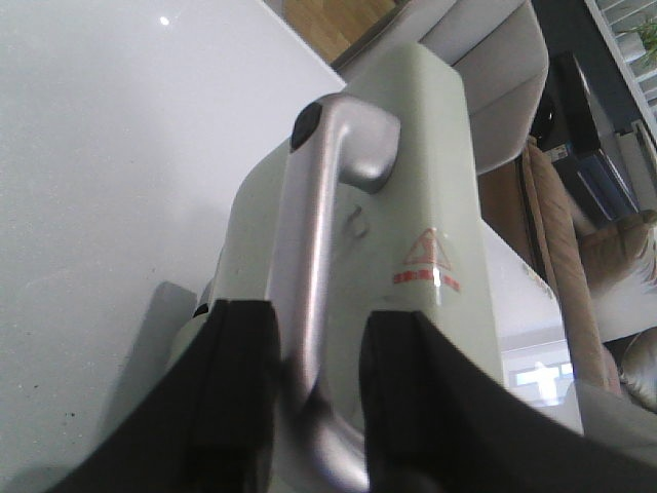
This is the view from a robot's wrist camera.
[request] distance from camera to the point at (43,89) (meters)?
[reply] Approximately 0.344 m
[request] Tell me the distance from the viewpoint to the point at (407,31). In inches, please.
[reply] Approximately 40.9 in
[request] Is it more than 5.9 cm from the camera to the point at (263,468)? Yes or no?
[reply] Yes
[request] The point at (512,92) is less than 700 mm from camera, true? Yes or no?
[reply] No
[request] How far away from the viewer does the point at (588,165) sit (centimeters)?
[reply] Approximately 194.4 cm
